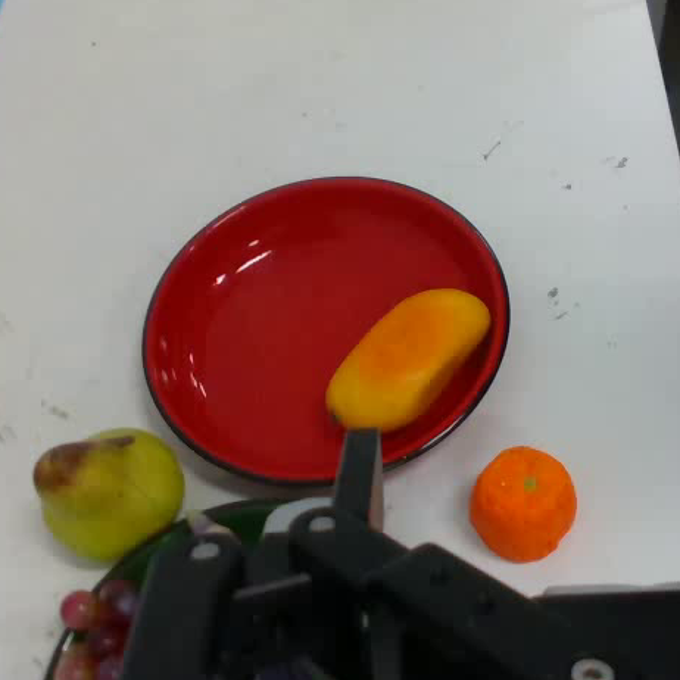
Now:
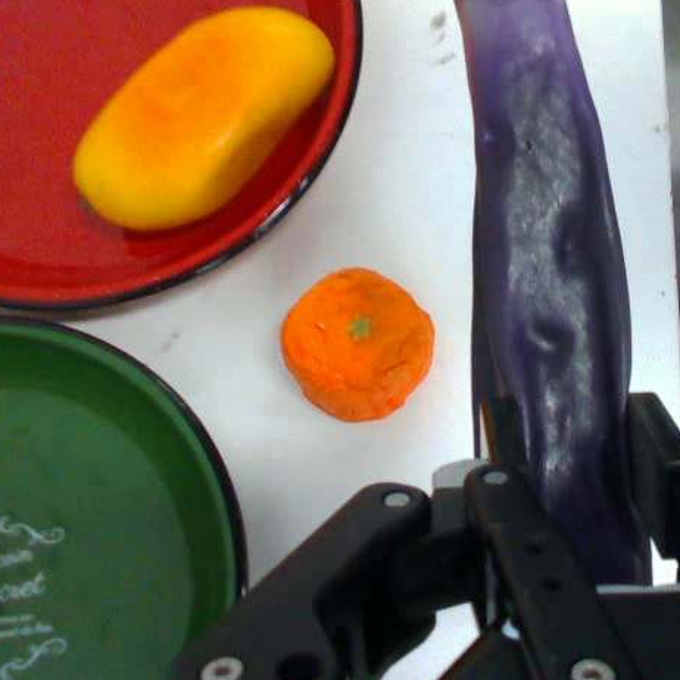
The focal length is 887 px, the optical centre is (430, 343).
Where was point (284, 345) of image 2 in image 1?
[476, 502]
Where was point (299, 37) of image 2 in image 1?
[471, 305]
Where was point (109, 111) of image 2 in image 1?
[353, 356]
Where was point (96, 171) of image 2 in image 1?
[344, 395]
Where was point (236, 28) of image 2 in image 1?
[431, 302]
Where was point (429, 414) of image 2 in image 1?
[575, 557]
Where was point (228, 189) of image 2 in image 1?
[424, 404]
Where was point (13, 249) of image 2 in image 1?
[278, 454]
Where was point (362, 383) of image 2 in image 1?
[534, 523]
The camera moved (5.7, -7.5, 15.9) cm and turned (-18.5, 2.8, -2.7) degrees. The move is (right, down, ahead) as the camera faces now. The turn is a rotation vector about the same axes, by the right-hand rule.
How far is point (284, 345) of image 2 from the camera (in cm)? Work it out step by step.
In image 1: (476, 502)
Lens distortion: small
Corrected for the turn = (476, 502) rotated by (18.5, -2.8, 2.7) degrees = (431, 214)
Disparity in x = 431 - 284 = 147 px
Pixels from centre = 431 - 430 = 1 px
Depth = (focal length * move right - pixels from centre * move ahead) / disparity = (887 * 5.7 - 1 * 15.9) / 147 = (5055.9 - 15.9) / 147 = 5040 / 147 = 34.3 cm
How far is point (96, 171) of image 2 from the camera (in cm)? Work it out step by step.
In image 1: (344, 395)
Lens distortion: small
Corrected for the turn = (344, 395) rotated by (18.5, -2.8, 2.7) degrees = (300, 97)
Disparity in x = 300 - 96 = 204 px
Pixels from centre = 300 - 430 = -130 px
Depth = (focal length * move right - pixels from centre * move ahead) / disparity = (887 * 5.7 - (-130) * 15.9) / 204 = (5055.9 - (-2067)) / 204 = 7122.9 / 204 = 34.9 cm
